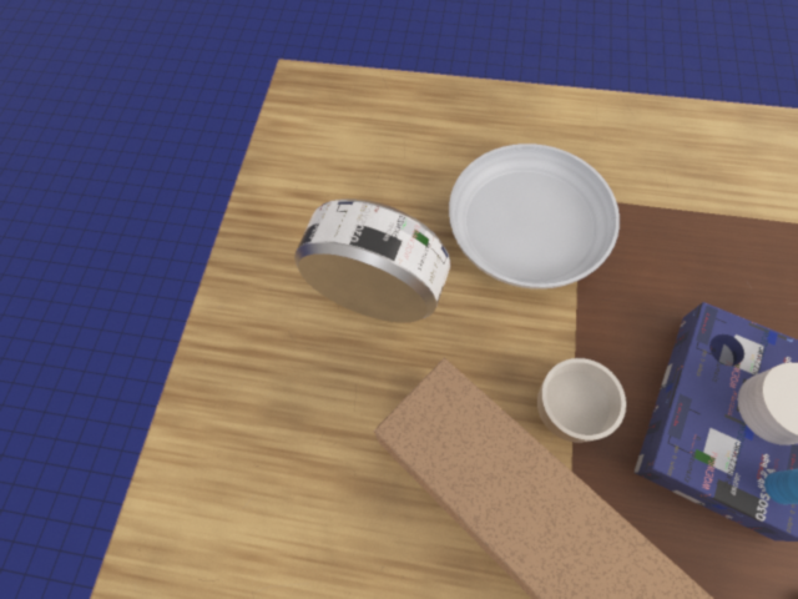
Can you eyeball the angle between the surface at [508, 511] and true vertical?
90 degrees
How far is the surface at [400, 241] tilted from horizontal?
26 degrees
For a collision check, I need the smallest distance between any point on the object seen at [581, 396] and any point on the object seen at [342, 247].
7.3 cm
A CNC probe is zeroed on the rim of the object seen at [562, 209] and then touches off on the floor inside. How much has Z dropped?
1.5 cm
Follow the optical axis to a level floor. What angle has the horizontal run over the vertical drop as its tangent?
24 degrees
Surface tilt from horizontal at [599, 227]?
37 degrees
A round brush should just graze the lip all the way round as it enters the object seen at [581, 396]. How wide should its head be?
4.1 cm
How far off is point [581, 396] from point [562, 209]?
12.9 cm
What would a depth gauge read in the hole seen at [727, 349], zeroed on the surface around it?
1.1 cm
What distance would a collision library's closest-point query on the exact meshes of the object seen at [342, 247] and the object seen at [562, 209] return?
2.4 cm
